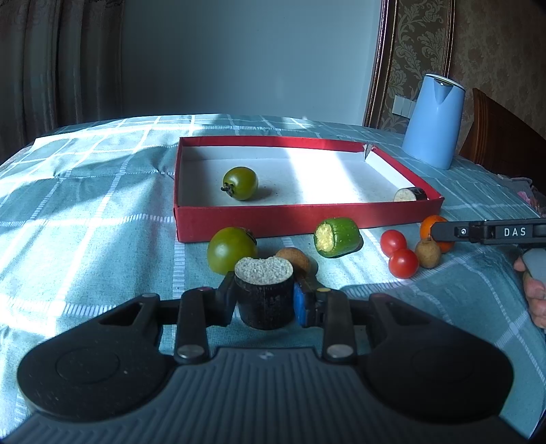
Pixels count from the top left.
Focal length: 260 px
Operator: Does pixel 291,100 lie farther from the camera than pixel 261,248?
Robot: Yep
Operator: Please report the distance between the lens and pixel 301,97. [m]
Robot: The range from the camera to pixel 301,97 is 1.078 metres.
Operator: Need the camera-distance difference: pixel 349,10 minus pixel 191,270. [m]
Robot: The depth of pixel 349,10 minus the depth of pixel 191,270 comes out to 0.645 metres.
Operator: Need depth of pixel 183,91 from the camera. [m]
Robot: The estimated depth of pixel 183,91 from the camera is 1.064 metres.
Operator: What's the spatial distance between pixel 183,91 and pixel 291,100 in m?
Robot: The direct distance between pixel 183,91 and pixel 291,100 works out to 0.516 metres.
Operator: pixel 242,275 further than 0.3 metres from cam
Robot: Nope
